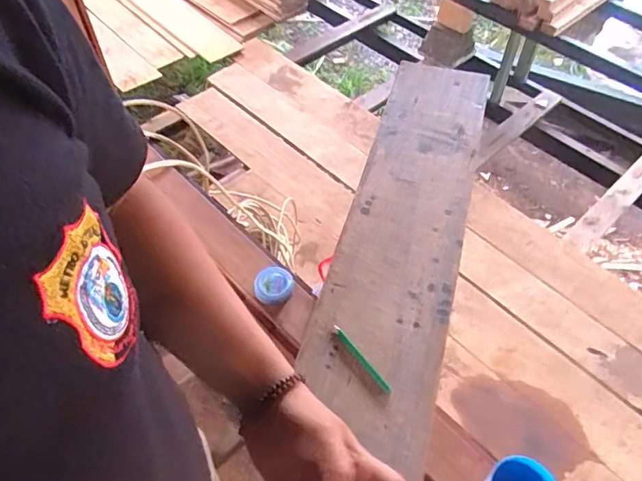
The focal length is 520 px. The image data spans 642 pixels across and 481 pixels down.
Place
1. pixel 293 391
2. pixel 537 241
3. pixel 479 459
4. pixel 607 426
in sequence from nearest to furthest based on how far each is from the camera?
1. pixel 293 391
2. pixel 479 459
3. pixel 607 426
4. pixel 537 241

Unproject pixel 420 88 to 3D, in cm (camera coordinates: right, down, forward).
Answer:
(20.1, -30.7, 104.0)

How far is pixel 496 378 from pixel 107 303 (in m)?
1.409

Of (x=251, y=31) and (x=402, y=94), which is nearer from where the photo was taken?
(x=402, y=94)

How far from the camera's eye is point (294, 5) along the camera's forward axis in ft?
7.597

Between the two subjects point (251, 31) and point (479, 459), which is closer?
point (479, 459)

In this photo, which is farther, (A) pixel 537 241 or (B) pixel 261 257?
(A) pixel 537 241

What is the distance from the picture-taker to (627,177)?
188.9cm

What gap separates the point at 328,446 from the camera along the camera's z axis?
376 millimetres

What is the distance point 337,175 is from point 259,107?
1.617ft

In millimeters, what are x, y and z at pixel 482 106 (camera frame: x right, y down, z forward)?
(307, -255, 980)

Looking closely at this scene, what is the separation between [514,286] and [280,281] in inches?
41.47

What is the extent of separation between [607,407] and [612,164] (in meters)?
1.009

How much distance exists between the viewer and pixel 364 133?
6.521ft

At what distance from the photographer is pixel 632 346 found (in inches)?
60.01

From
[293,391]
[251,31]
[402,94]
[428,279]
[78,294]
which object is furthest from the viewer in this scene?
[251,31]

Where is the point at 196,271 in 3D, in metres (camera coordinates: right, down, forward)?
(-0.105, 0.026, 0.443)

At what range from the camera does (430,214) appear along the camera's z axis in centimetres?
83.1

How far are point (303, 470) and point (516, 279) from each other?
4.424ft

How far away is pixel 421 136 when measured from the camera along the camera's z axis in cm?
93.6

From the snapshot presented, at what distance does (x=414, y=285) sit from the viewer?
753 mm

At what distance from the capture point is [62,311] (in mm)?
203

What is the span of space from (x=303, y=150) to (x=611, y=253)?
1630 millimetres
